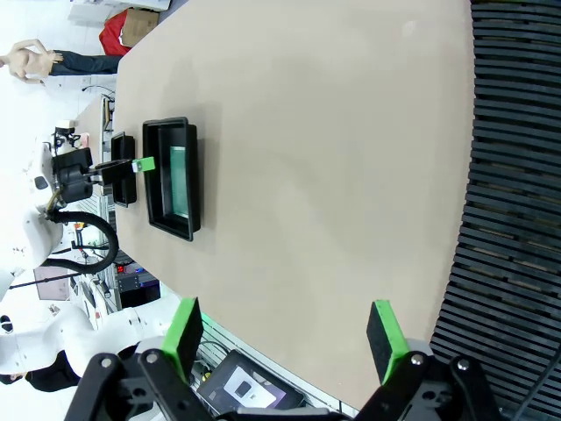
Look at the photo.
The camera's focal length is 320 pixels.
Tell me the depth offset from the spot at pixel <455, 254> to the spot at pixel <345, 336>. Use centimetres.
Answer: In this image, the spot at pixel <345, 336> is behind the spot at pixel <455, 254> by roughly 11.2 centimetres.
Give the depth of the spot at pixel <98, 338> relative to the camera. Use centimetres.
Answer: From the lens, the spot at pixel <98, 338> is about 71.6 centimetres away.
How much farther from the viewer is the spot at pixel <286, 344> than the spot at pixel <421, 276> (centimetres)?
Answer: Taking the spot at pixel <421, 276> as the reference, the spot at pixel <286, 344> is farther away by 14.0 centimetres.
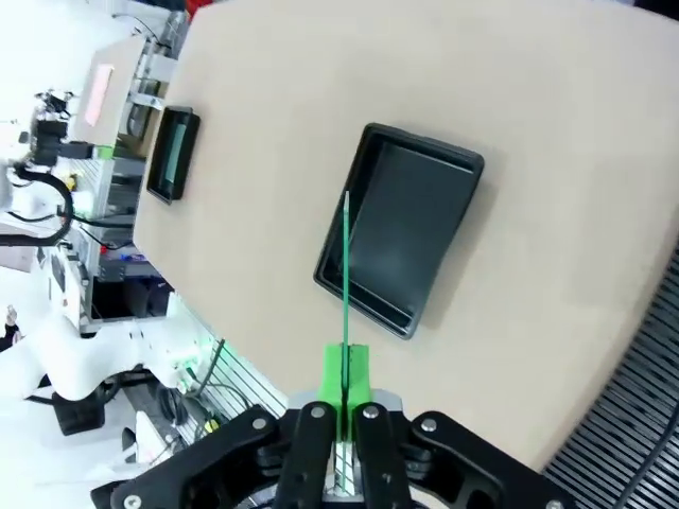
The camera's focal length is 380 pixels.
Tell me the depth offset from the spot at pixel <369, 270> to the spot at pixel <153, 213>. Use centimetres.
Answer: In this image, the spot at pixel <153, 213> is behind the spot at pixel <369, 270> by roughly 34.9 centimetres.
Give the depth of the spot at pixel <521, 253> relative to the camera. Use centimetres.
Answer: From the lens, the spot at pixel <521, 253> is about 32.4 centimetres away.
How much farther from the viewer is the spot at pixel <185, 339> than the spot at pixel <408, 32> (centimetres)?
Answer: Taking the spot at pixel <408, 32> as the reference, the spot at pixel <185, 339> is farther away by 47.6 centimetres.
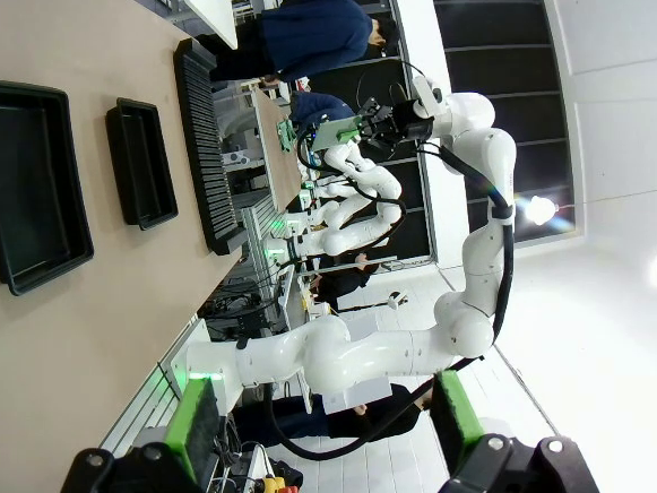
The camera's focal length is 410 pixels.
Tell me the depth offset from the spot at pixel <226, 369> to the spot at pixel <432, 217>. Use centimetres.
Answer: In this image, the spot at pixel <432, 217> is behind the spot at pixel <226, 369> by roughly 461.2 centimetres.
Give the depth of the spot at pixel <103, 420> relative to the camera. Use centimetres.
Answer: From the lens, the spot at pixel <103, 420> is about 38.4 centimetres away.
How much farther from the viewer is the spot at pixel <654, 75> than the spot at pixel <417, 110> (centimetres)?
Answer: Taking the spot at pixel <417, 110> as the reference, the spot at pixel <654, 75> is farther away by 232.4 centimetres.
